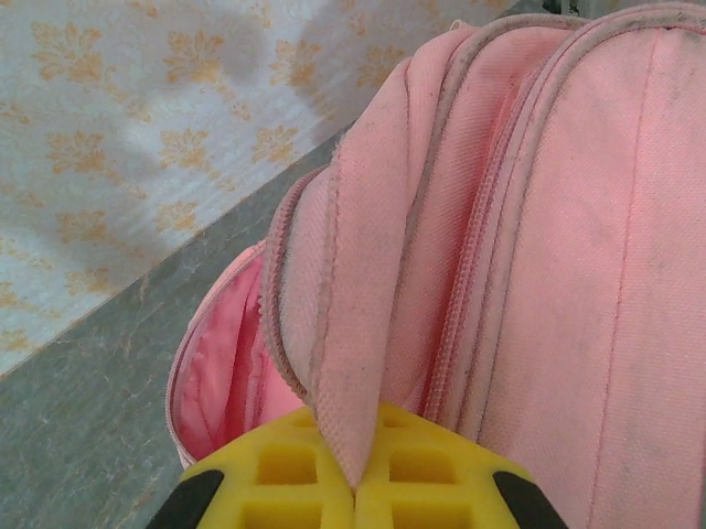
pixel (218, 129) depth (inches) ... 17.3
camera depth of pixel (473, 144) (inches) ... 4.1
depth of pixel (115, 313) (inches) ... 21.1
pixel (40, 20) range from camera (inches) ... 12.4
